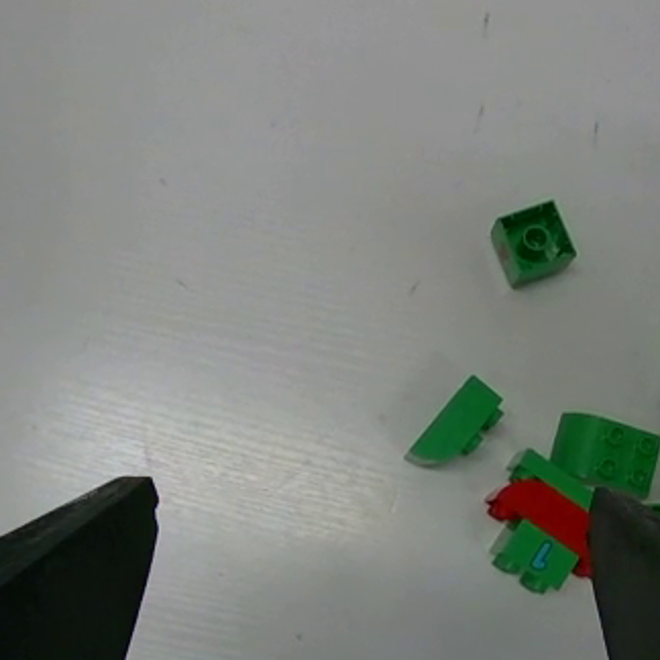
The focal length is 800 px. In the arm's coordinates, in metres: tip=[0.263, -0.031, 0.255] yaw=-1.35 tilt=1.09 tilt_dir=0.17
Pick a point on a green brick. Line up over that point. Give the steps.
Green brick: pixel (528, 465)
Spot straight below the gripper: (336, 549)
Gap right in the image ≈ 0.087 m
Gap up in the image ≈ 0.039 m
Image right, in the arm's axes = (cos(yaw), sin(yaw)) = (cos(-1.35), sin(-1.35)) = (0.219, -0.976)
Image up, in the arm's axes = (-sin(yaw), cos(yaw)) = (0.976, 0.219)
Move = gap right × image right + gap up × image up = 0.087 × (0.219, -0.976) + 0.039 × (0.976, 0.219) = (0.057, -0.076) m
New position = tip + move = (0.263, -0.031) + (0.057, -0.076) = (0.320, -0.107) m
Length of the move = √(0.057² + (-0.076)²) = 0.095 m
Lined up before moving (within 0.02 m)? 0.095 ≥ 0.02, so no
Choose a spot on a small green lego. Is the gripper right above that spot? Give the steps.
Small green lego: pixel (599, 451)
Spot straight below the gripper: (336, 549)
Gap right in the image ≈ 0.125 m
Gap up in the image ≈ 0.048 m
Image right, in the arm's axes = (cos(yaw), sin(yaw)) = (cos(-1.35), sin(-1.35)) = (0.219, -0.976)
Image up, in the arm's axes = (-sin(yaw), cos(yaw)) = (0.976, 0.219)
Move = gap right × image right + gap up × image up = 0.125 × (0.219, -0.976) + 0.048 × (0.976, 0.219) = (0.074, -0.111) m
New position = tip + move = (0.263, -0.031) + (0.074, -0.111) = (0.337, -0.142) m
Length of the move = √(0.074² + (-0.111)²) = 0.133 m
Lined up (within 0.02 m)? 0.133 ≥ 0.02, so no
